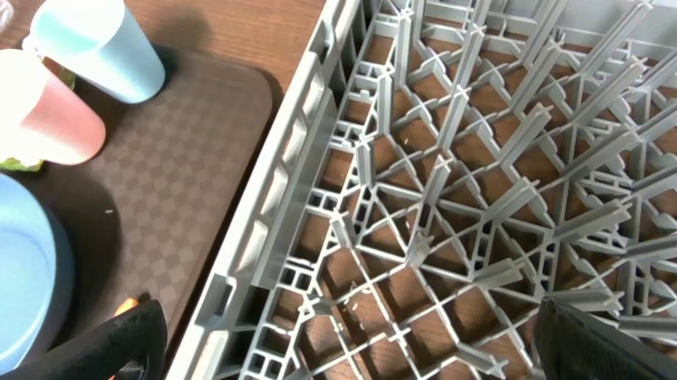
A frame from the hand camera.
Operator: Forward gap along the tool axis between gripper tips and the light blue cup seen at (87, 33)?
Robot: I'd say 282 millimetres.
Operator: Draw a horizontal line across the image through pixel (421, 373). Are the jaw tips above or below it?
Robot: The jaw tips appear above pixel (421, 373) in the image.
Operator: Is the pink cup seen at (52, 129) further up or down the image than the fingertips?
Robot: The pink cup seen at (52, 129) is further up in the image.
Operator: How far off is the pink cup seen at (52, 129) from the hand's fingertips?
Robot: My estimate: 322 millimetres.
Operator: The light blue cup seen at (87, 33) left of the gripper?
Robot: Yes.
